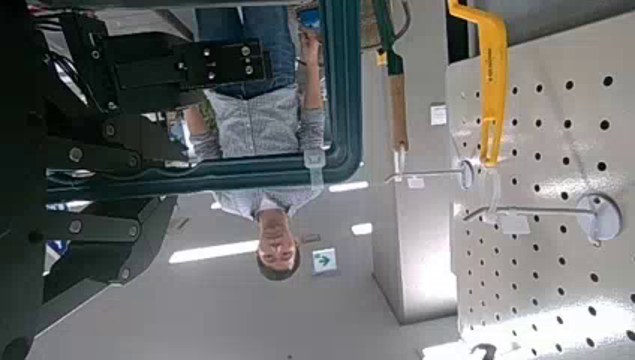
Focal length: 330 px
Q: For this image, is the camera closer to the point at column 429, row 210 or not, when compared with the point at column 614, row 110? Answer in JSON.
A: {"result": false}
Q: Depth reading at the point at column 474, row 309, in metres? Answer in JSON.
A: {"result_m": 0.44}
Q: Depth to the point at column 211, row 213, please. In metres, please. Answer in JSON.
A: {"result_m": 3.96}
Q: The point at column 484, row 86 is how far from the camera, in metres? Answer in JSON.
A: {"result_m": 0.21}
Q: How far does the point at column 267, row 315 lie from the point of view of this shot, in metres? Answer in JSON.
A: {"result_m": 2.92}
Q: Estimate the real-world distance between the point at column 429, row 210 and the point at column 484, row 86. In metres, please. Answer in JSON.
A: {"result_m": 2.20}
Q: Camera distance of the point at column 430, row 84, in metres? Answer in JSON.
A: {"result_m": 1.99}
